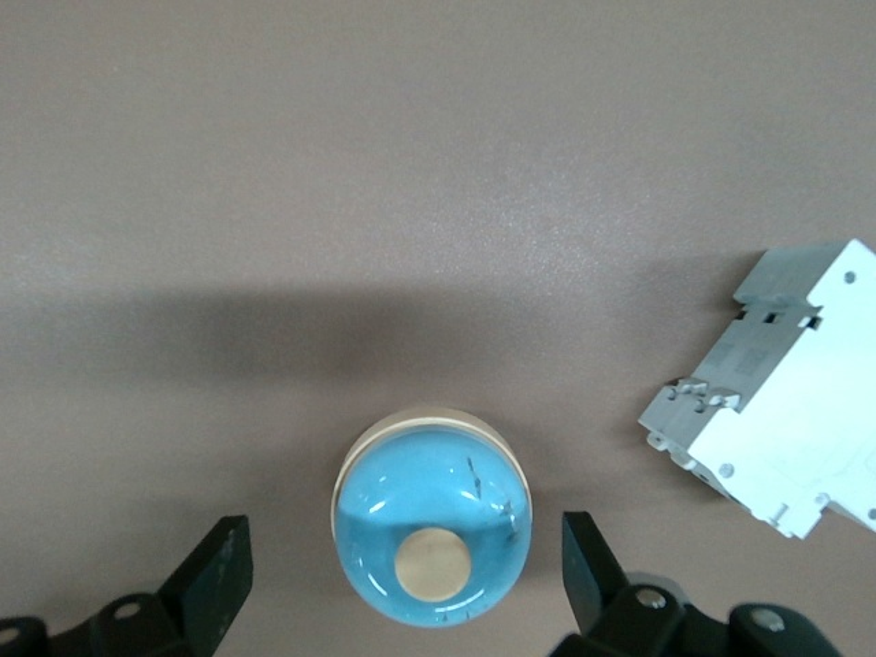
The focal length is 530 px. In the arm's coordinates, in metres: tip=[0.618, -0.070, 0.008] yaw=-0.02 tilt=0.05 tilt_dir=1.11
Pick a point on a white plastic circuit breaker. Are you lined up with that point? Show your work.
White plastic circuit breaker: pixel (780, 412)
Going straight down, the gripper lands at: (406, 523)
Gap right in the picture ~ 0.101 m
Gap up in the picture ~ 0.037 m
Picture right, in the arm's axes = (cos(yaw), sin(yaw)) = (cos(-0.02), sin(-0.02)) = (1.000, -0.020)
Picture up, in the arm's axes = (-sin(yaw), cos(yaw)) = (0.020, 1.000)
Move = gap right * picture right + gap up * picture up = 0.101 * (1.000, -0.020) + 0.037 * (0.020, 1.000) = (0.102, 0.035) m
Goal = tip + move = (0.618, -0.070) + (0.102, 0.035) = (0.720, -0.035) m
Length of the move = sqrt(0.102**2 + 0.035**2) = 0.108 m
Lined up (within 0.02 m)? 0.108 >= 0.02, so no
